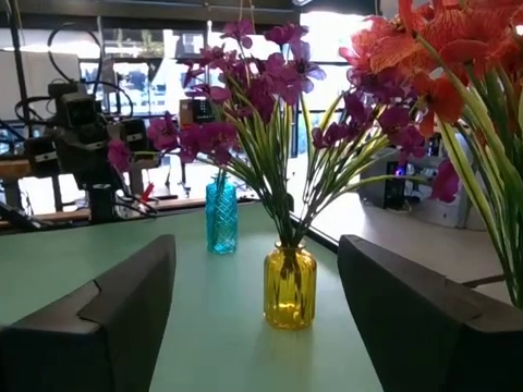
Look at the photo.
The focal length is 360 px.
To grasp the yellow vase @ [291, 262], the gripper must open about 6 cm.
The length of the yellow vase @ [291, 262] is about 9 cm.
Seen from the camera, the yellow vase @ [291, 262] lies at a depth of 39 cm.
